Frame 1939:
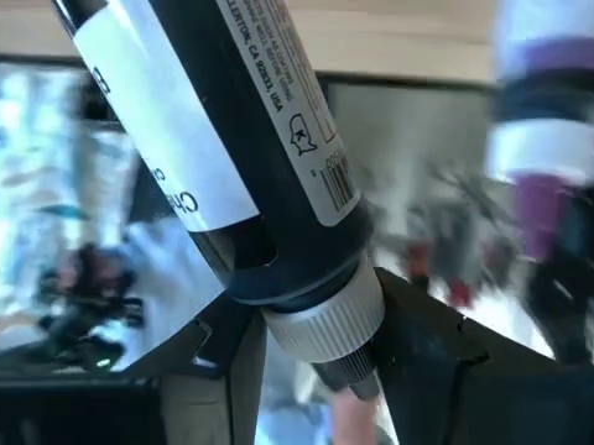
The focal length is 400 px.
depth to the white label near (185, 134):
61 mm
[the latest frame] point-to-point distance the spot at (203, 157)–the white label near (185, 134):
4 mm
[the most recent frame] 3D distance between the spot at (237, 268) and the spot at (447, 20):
196 mm
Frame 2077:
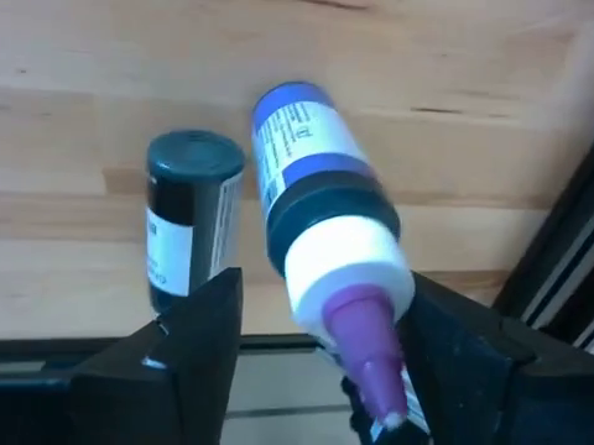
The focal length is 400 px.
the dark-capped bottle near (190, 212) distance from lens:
137 mm
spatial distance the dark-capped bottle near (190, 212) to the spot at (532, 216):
178 mm
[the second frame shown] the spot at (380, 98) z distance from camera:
161 mm
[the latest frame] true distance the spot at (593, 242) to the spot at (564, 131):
69 mm
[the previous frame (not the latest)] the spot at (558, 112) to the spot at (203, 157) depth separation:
53 mm
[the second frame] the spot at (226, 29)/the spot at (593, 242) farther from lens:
the spot at (593, 242)
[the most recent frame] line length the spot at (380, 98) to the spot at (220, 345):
119 mm
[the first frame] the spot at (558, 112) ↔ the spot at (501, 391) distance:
98 mm
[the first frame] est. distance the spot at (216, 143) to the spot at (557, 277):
514 mm
